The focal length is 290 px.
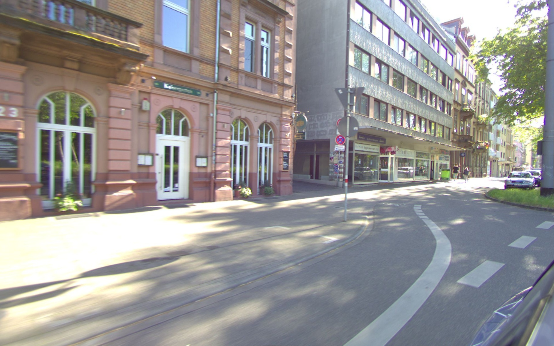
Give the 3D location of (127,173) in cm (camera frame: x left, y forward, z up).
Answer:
(448, 881, -12)

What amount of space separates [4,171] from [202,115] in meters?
5.83

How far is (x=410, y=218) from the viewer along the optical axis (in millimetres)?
8399

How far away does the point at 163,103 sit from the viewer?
32.0 ft

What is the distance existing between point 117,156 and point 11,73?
3006 mm

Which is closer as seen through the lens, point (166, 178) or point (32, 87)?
point (32, 87)

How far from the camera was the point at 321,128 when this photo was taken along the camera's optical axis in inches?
750

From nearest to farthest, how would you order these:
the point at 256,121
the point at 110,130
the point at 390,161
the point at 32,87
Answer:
the point at 32,87 < the point at 110,130 < the point at 256,121 < the point at 390,161

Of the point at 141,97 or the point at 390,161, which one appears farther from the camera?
the point at 390,161

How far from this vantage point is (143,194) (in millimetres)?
9251

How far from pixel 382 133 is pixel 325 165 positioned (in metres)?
5.53

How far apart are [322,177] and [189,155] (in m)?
12.1

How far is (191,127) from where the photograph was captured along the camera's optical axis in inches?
419

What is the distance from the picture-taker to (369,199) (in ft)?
41.9

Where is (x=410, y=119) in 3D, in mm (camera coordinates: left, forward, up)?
(-12110, 25224, 4285)

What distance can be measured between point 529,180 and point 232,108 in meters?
23.6

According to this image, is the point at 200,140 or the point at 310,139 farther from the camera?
the point at 310,139

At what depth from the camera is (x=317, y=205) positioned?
10.7 metres

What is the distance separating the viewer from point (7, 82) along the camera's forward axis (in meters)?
6.86

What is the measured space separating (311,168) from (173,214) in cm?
1824

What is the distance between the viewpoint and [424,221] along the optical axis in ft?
26.3

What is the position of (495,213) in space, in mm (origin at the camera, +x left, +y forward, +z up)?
(-7318, 9434, -1396)

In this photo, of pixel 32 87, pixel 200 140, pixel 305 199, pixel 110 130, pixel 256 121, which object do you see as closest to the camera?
pixel 32 87
